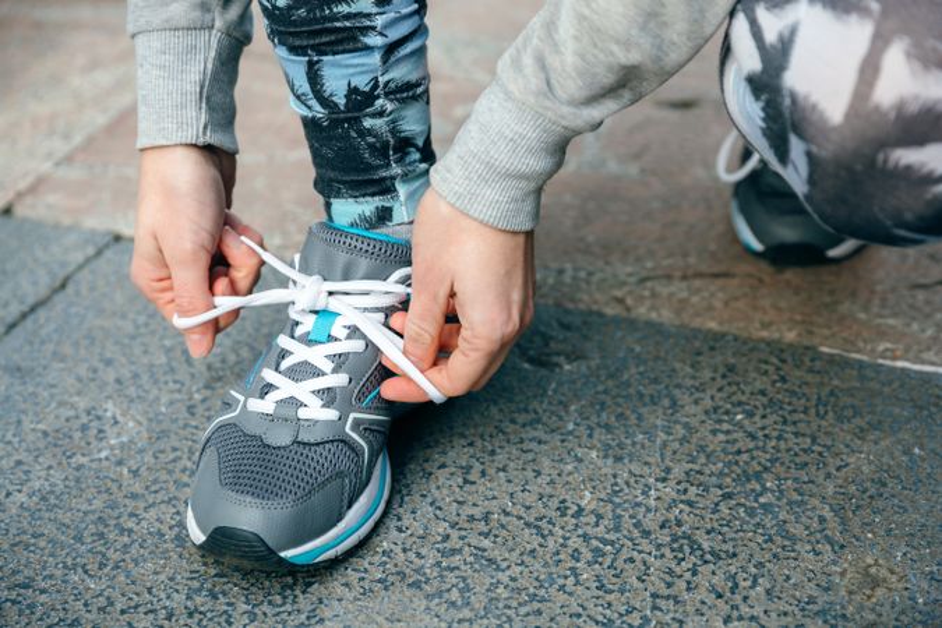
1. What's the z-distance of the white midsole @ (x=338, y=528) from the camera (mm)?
About 767mm.
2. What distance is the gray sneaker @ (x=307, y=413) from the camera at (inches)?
About 31.2in.
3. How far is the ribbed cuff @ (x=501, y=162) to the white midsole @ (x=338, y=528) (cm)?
About 22.0cm.
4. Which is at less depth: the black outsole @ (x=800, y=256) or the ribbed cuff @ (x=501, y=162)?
The ribbed cuff.
